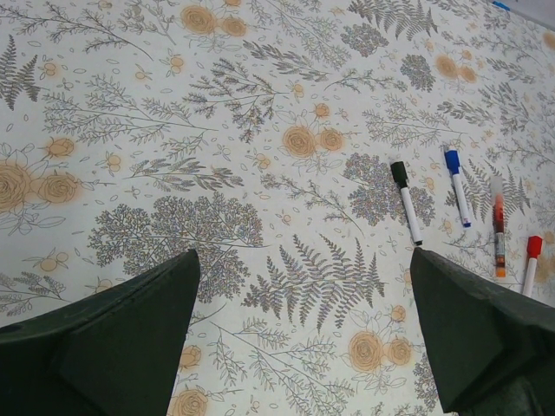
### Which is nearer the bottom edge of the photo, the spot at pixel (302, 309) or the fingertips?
The spot at pixel (302, 309)

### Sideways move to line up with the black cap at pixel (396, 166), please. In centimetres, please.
Right by 10.7 cm

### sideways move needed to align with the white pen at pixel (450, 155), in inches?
Right by 7.4 in

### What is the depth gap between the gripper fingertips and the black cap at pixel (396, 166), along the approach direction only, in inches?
10.0 in

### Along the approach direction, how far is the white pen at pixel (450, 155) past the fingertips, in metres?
0.293 m

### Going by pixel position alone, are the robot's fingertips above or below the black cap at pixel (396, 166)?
Below

